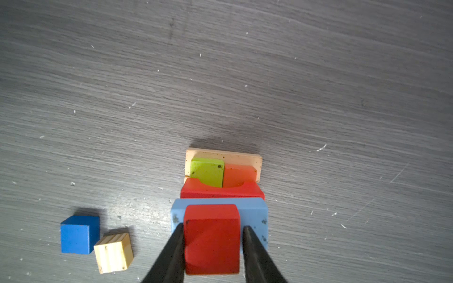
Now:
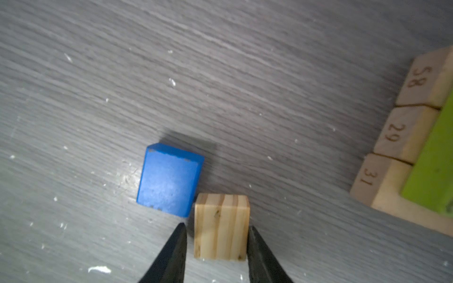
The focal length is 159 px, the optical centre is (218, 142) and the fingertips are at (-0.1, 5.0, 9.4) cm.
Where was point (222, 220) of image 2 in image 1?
[109, 250]
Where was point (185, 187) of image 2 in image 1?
[84, 239]
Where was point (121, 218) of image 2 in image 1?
[61, 260]
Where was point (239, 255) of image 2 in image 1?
[122, 266]
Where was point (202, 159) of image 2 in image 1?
[98, 219]
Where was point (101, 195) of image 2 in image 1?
[48, 250]
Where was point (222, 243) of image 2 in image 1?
[112, 262]
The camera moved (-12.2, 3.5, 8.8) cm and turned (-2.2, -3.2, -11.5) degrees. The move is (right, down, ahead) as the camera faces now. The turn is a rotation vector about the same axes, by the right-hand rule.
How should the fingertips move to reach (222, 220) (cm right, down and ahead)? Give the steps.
In image 1: (109, 250)
Lens distortion: small
Corrected for the turn = (109, 250) rotated by (2.2, 3.2, 11.5) degrees = (106, 216)
Shift in x = 106 - 222 = -116 px
Pixels from centre = 106 - 218 = -112 px
Depth = (focal length * move right - pixels from centre * move ahead) / shift = (159 * (-12.2) - (-112) * 8.8) / (-116) = (-1939.8 - (-985.6)) / (-116) = -954.2 / (-116) = 8.2 cm
Right of the camera ~ 0.2 cm
Down from the camera ~ 3.8 cm
Offset = (right, down, depth) - fingertips = (0.2, 3.8, 8.2) - (-0.1, 5.0, 9.4) = (0.3, -1.2, -1.2) cm
Would closing now pinch that exact spot? maybe
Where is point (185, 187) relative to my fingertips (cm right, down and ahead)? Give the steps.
In image 1: (84, 239)
Lens distortion: small
Corrected for the turn = (84, 239) rotated by (2.2, 3.2, 11.5) degrees = (86, 201)
Shift in x = 86 - 185 = -99 px
Pixels from centre = 86 - 218 = -132 px
Depth = (focal length * move right - pixels from centre * move ahead) / shift = (159 * (-12.2) - (-132) * 8.8) / (-99) = (-1939.8 - (-1161.6)) / (-99) = -778.2 / (-99) = 7.9 cm
Right of the camera = (x - centre x) * depth / focal length = (185 - 218) * 7.9 / 159 = -1.6 cm
Down from the camera = (y - centre y) * depth / focal length = (187 - 142) * 7.9 / 159 = 2.2 cm
Offset = (right, down, depth) - fingertips = (-1.6, 2.2, 7.9) - (-0.1, 5.0, 9.4) = (-1.5, -2.8, -1.5) cm
Would closing now pinch that exact spot? no
